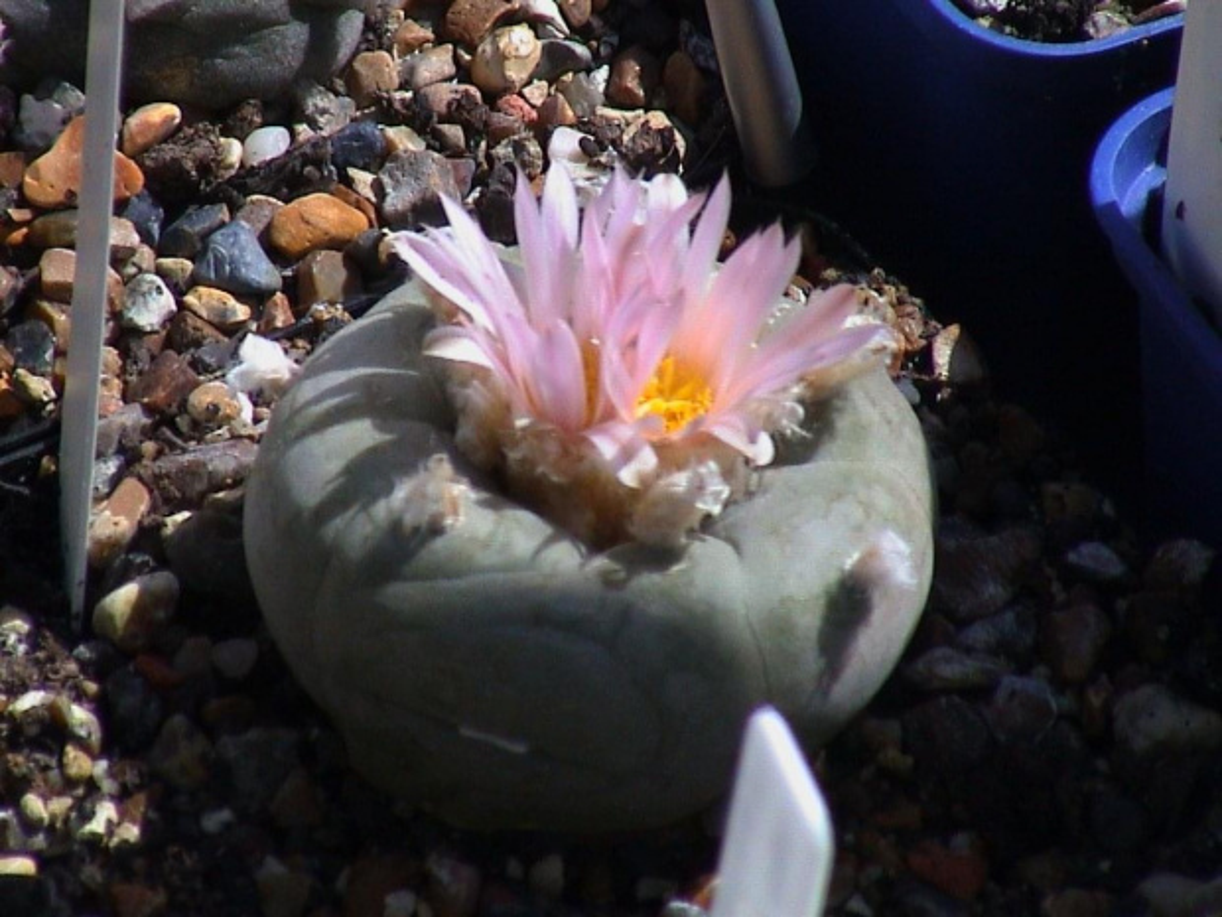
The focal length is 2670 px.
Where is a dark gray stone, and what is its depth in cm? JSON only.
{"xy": [237, 263], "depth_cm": 33.2}
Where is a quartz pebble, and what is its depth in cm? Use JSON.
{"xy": [136, 610], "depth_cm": 29.3}
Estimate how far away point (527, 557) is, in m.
0.249
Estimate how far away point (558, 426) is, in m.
0.256
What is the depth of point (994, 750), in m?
0.285
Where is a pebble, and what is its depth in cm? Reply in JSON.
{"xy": [67, 172], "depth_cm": 33.7}
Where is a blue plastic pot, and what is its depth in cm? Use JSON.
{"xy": [1165, 330], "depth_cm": 29.4}
